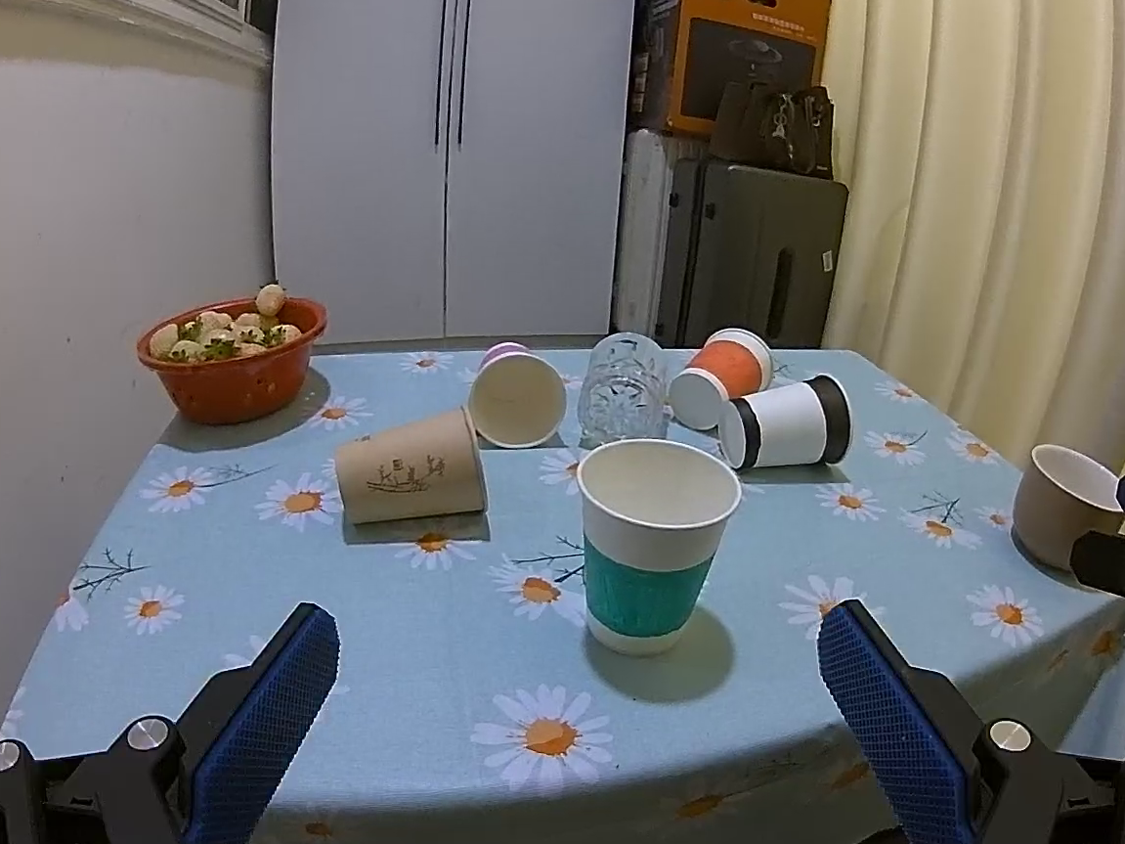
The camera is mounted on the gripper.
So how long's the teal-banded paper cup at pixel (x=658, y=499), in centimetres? 10.5 centimetres
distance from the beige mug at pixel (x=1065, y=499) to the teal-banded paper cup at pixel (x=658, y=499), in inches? 12.1 inches
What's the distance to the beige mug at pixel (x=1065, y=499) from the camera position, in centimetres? 32.8 centimetres
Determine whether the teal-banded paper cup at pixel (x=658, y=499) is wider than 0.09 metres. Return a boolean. False
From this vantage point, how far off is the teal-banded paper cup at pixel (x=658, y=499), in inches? 11.9 inches
